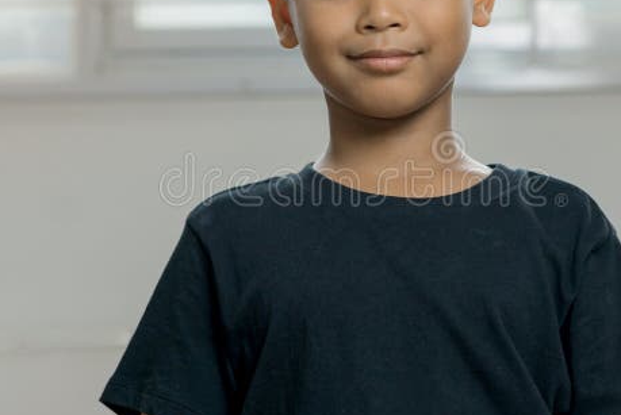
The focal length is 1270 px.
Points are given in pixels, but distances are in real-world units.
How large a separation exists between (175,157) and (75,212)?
0.19 meters

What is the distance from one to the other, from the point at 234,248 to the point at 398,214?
0.14 metres

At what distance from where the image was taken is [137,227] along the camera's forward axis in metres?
2.12

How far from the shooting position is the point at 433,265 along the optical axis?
103 cm

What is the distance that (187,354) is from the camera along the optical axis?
1057mm

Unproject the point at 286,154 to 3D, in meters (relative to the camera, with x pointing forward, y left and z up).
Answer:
(2.08, 0.04, 0.09)

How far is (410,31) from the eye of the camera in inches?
40.3

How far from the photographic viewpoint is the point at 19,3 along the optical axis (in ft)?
6.98

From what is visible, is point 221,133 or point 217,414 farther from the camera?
point 221,133

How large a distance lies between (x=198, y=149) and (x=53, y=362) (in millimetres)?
413

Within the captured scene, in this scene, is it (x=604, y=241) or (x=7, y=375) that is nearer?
(x=604, y=241)

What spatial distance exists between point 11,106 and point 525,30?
866mm

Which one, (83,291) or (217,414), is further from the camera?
(83,291)

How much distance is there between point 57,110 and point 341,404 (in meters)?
1.26

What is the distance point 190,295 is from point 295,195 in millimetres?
124

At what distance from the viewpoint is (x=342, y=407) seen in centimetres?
100

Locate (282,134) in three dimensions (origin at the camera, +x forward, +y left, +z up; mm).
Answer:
(2079, 47, 120)

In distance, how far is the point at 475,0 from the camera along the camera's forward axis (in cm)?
118

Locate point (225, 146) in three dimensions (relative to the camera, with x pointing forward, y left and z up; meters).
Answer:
(2.08, 0.14, 0.10)

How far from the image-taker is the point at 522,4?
208 centimetres

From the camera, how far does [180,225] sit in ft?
6.92
